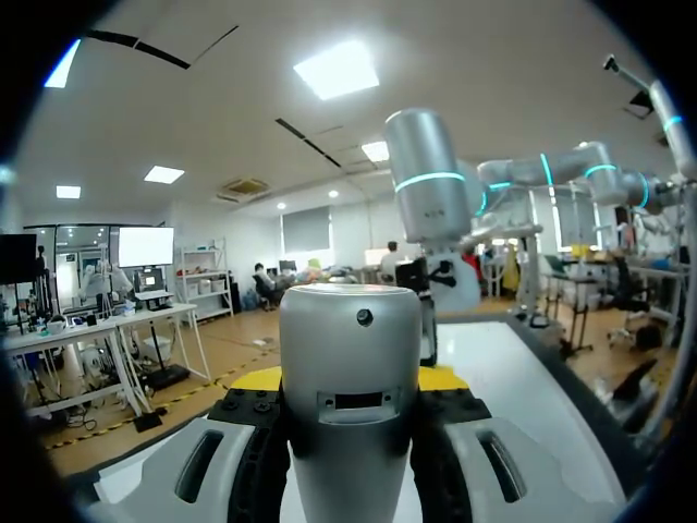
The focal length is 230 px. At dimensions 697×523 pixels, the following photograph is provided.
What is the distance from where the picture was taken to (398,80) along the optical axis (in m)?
1.592

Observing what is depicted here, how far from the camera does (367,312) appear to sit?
6.9 cm

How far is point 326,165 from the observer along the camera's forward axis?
358.5cm

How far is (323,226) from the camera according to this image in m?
5.367

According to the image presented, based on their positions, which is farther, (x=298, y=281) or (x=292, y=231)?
(x=292, y=231)

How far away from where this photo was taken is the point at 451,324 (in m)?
0.731

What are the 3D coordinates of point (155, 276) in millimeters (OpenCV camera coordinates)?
(-1896, 64, 1597)

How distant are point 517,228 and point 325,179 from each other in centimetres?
351.4

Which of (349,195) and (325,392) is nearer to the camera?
(325,392)

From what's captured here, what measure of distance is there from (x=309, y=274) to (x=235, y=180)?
8.289ft

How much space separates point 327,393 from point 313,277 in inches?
95.67

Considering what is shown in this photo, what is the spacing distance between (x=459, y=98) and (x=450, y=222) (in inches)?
100.08

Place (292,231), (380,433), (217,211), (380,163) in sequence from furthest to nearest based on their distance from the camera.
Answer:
1. (292,231)
2. (217,211)
3. (380,163)
4. (380,433)

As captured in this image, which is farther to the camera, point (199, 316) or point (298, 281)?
point (199, 316)

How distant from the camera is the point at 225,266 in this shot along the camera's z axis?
4.549 m

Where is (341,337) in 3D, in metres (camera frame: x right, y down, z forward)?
(-0.004, 0.020, 0.067)

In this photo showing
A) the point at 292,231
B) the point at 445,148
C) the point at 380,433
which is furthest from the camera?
the point at 292,231

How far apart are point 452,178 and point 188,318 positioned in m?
4.856

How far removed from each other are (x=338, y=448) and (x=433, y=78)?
2.482 metres

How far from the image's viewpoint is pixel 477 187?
0.331m

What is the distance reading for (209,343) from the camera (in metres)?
2.685

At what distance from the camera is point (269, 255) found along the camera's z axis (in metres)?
5.857

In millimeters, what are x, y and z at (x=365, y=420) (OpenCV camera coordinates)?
(4, 50, 65)
